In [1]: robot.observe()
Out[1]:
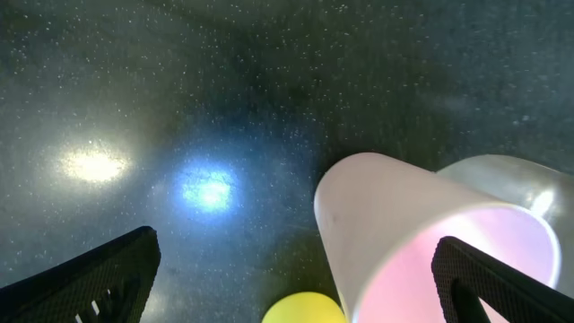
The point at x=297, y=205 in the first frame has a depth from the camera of 16.8 centimetres.
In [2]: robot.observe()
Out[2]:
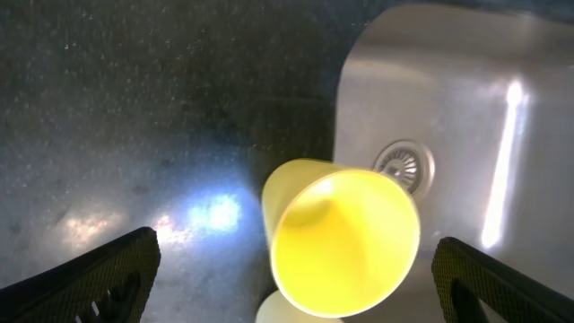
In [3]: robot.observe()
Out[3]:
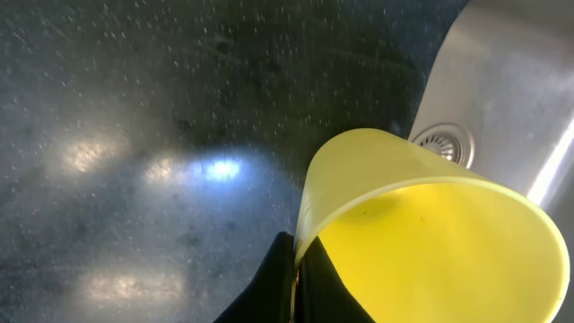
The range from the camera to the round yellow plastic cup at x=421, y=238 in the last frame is 14.1 centimetres.
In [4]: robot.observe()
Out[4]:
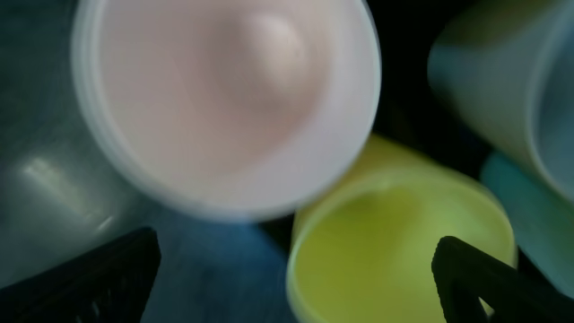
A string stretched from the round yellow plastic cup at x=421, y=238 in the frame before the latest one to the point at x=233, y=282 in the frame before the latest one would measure 10.7 centimetres.
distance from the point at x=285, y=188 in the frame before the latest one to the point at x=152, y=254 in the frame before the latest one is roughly 7.8 centimetres
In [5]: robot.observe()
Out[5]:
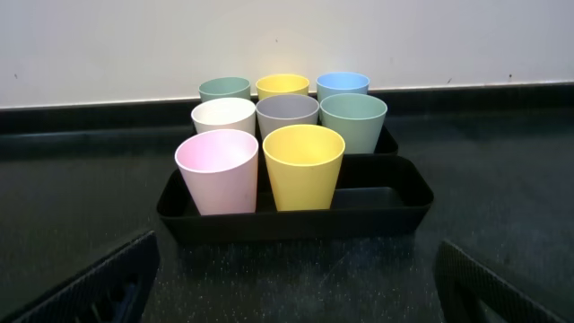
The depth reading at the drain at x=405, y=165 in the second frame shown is 24.6 centimetres.
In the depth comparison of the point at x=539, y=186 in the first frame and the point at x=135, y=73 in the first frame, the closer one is the point at x=135, y=73 in the first frame.
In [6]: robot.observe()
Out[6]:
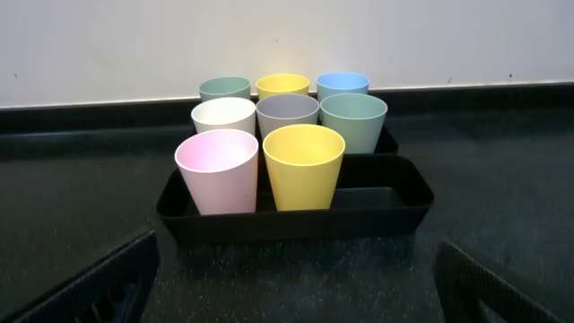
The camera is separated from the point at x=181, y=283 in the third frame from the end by 21.3 centimetres.
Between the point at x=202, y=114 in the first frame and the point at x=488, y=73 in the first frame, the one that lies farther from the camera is the point at x=488, y=73 in the first frame.
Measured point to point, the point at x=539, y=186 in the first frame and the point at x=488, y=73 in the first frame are 9.7 centimetres apart.
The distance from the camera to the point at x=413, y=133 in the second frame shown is 24.4 centimetres.
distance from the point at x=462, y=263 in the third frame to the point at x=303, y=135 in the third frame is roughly 9.1 centimetres
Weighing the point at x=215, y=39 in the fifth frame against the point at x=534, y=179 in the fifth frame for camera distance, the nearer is the point at x=534, y=179 in the fifth frame.
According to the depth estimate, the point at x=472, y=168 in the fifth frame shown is 37.0 centimetres from the camera.
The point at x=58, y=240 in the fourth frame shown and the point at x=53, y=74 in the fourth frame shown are 11.2 centimetres apart.
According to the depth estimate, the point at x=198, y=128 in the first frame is 14.2 centimetres from the camera.
